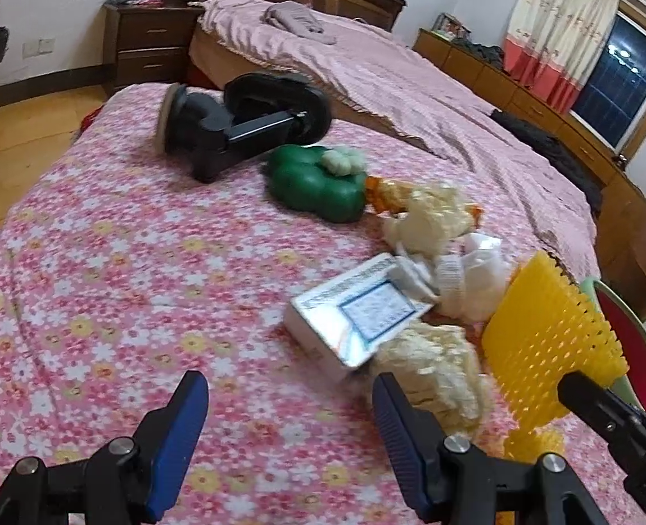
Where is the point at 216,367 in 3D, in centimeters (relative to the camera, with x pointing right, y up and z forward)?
(-5.2, -5.1, 15.7)

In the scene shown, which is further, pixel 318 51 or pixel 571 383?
pixel 318 51

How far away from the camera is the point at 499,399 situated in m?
0.204

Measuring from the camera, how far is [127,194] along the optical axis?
0.211 m

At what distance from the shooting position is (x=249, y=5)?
1404 millimetres

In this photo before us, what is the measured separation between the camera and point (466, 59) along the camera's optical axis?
8.815 ft

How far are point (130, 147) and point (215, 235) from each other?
5.12 inches

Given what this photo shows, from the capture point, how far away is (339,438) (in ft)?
0.504

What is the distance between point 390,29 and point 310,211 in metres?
3.124

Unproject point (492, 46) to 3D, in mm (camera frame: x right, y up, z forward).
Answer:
(1646, 2075, 2542)

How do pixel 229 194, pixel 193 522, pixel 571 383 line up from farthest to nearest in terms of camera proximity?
pixel 229 194, pixel 571 383, pixel 193 522

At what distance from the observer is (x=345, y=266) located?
9.37 inches

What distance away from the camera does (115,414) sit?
0.121 metres

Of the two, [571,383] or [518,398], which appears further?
[518,398]

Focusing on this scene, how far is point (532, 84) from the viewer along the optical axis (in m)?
2.462

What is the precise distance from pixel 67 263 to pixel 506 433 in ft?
0.968

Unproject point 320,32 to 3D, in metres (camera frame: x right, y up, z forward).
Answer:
(0.014, 1.220, 1.537)

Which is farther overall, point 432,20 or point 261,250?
point 432,20

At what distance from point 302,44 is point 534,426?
1.387 metres

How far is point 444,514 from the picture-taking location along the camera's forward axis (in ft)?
0.187

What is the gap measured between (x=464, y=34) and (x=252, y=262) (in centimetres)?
381.2

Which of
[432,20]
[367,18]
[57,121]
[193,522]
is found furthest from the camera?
[432,20]

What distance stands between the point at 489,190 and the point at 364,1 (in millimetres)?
2567
